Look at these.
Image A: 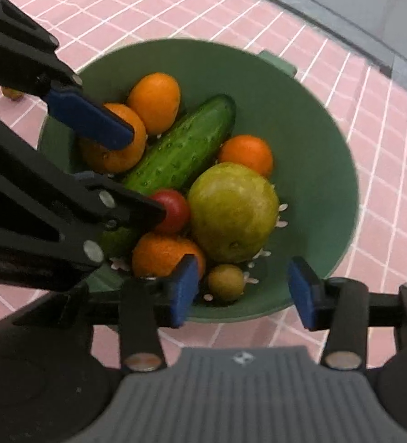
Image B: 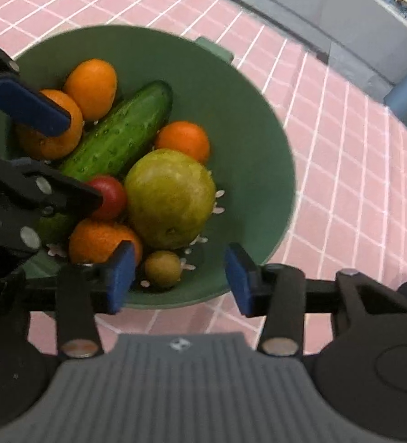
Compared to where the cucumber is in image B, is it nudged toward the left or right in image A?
Right.

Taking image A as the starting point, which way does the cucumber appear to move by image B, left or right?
Left.

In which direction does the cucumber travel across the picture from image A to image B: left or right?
Left.

